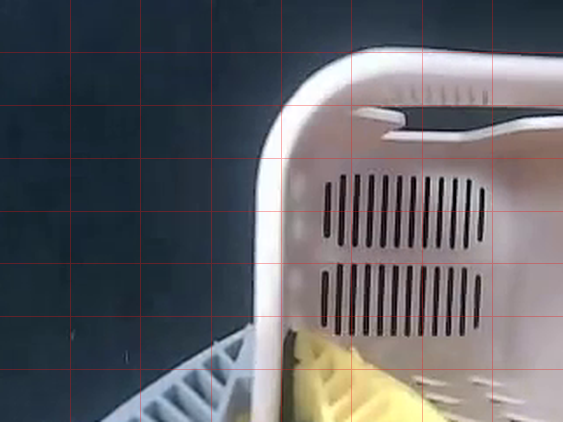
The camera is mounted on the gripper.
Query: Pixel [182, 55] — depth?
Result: 10.2 inches
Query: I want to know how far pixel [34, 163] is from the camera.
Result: 10.2 inches
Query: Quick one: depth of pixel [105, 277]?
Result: 10.2 inches
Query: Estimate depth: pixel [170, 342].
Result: 10.2 inches
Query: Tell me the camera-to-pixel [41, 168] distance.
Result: 10.2 inches
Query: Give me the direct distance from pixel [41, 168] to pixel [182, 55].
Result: 2.3 inches
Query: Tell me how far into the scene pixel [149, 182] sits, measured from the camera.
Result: 10.2 inches
